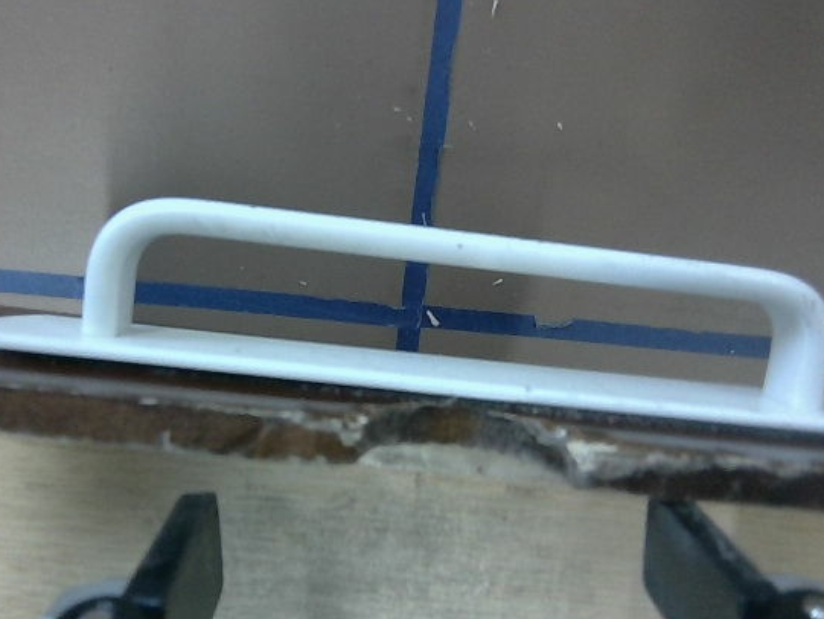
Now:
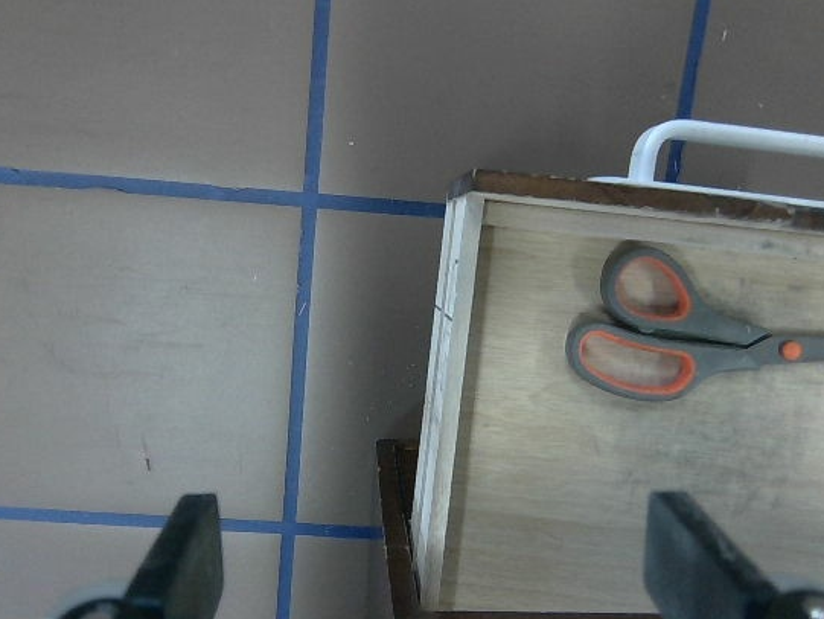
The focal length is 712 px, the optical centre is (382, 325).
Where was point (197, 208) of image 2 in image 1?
out of view
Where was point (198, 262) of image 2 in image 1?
out of view
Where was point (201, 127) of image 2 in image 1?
out of view
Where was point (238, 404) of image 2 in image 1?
out of view
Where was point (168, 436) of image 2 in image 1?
out of view
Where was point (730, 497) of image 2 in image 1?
out of view
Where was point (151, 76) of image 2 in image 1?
out of view
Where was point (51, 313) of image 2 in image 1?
out of view
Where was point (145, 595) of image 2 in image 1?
on the gripper
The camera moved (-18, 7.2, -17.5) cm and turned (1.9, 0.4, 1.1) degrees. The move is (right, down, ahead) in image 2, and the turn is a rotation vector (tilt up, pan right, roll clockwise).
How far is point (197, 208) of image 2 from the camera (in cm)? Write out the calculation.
In image 1: out of view, so can't triangulate
Depth by eye: about 46.6 cm
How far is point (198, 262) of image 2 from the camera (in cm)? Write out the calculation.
In image 1: out of view, so can't triangulate
Depth by eye: about 47.4 cm
